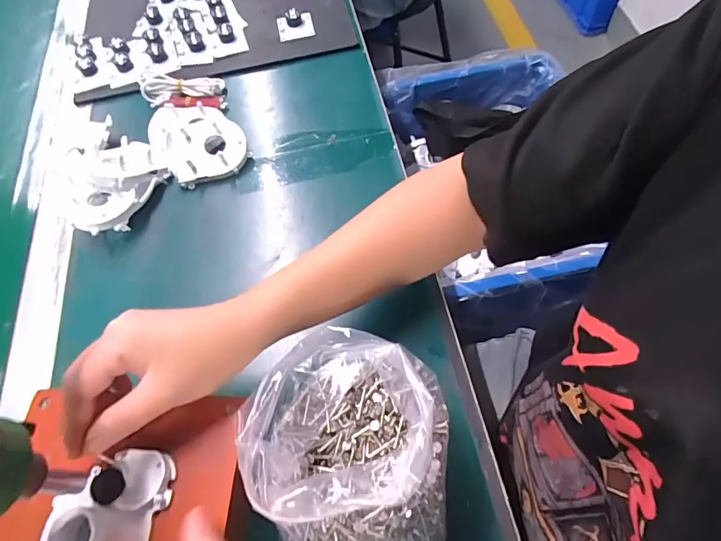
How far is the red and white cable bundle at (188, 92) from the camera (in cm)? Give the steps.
Edge pixels: (139, 89), (226, 91)
Actual span ≈ 10.6 cm
Span in the image = √((226 - 139)² + (91 - 89)²) = 87 px
Focal length ≈ 440 px
Depth = focal length × actual span / span in the image = 440 × 10.6 / 87 = 53.6 cm
